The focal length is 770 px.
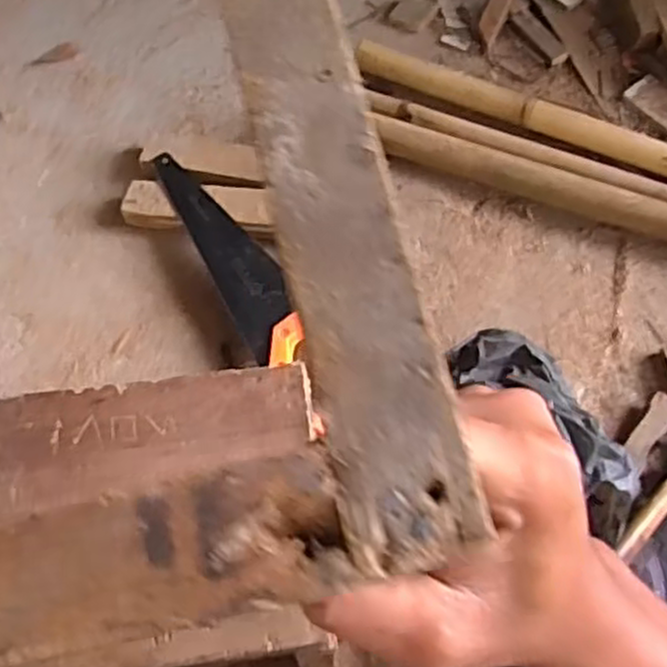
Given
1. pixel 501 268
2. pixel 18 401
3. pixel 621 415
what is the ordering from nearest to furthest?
pixel 18 401, pixel 621 415, pixel 501 268

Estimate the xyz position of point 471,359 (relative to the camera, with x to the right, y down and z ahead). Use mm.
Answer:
(152, 27, 845)

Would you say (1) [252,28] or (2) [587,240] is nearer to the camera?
(1) [252,28]

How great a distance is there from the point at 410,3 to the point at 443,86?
19.1 centimetres

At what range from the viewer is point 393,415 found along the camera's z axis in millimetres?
183

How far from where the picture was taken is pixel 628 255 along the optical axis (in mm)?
981

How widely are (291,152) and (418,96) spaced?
966 millimetres

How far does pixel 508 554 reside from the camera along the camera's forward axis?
0.716ft

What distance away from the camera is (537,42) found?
45.08 inches

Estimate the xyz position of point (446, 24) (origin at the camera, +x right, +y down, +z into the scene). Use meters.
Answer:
(0.181, -0.494, 1.186)

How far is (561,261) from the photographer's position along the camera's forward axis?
96.0 centimetres

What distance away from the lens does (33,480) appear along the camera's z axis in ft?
2.119

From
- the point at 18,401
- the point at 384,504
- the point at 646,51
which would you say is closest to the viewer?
the point at 384,504

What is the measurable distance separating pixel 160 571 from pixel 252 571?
0.83 inches

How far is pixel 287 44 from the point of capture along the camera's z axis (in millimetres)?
213

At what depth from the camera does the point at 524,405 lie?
23.5cm

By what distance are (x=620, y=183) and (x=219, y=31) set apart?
644 mm

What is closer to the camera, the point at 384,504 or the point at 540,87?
the point at 384,504

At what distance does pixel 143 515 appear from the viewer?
18.5cm

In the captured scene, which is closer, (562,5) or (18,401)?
(18,401)

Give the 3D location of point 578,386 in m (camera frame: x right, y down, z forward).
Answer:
(0.286, 0.060, 0.898)

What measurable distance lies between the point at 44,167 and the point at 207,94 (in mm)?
253

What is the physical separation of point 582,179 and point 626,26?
1.005ft
